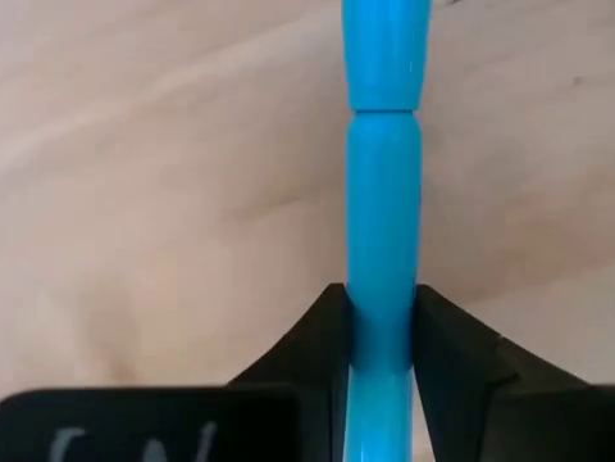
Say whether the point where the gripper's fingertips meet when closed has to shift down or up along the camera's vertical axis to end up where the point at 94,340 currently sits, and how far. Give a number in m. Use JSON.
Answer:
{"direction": "down", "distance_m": 0.019}

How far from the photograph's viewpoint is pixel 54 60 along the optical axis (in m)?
0.14

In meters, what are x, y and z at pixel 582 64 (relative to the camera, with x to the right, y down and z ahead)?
(0.077, -0.047, 0.109)

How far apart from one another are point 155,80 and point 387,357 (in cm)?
10.6

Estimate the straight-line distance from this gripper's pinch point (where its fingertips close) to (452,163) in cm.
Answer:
4.8

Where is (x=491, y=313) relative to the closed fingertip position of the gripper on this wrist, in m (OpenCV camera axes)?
(0.039, 0.006, 0.019)

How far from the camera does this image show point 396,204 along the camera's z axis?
0.284 feet

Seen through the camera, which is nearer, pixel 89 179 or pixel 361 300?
pixel 361 300

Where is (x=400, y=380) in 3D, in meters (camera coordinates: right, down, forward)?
(0.022, 0.035, 0.096)

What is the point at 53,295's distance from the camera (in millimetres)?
152

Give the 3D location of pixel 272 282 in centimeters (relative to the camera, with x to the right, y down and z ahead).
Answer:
(-1.1, 1.7, 13.8)

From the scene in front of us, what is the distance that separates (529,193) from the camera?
0.12 meters

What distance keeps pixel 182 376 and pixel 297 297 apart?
5.2 centimetres

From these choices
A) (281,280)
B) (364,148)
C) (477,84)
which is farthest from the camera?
(281,280)

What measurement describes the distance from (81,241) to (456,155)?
0.13 meters

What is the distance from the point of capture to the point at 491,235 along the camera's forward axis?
123 millimetres

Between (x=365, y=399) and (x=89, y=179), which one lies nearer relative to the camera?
(x=365, y=399)

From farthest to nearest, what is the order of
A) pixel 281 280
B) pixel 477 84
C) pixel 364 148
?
pixel 281 280, pixel 477 84, pixel 364 148

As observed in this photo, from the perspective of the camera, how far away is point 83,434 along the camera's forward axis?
37 millimetres

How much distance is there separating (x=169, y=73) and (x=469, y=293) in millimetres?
115

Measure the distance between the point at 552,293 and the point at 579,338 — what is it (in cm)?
1.8

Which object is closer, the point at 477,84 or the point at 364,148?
the point at 364,148

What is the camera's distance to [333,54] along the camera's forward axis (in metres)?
0.12

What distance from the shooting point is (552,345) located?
0.412 ft

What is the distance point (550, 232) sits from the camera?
11.9 cm

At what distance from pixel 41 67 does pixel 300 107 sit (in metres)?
0.08

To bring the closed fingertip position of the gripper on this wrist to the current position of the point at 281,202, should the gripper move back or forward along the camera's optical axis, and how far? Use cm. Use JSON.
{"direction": "forward", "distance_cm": 2.4}
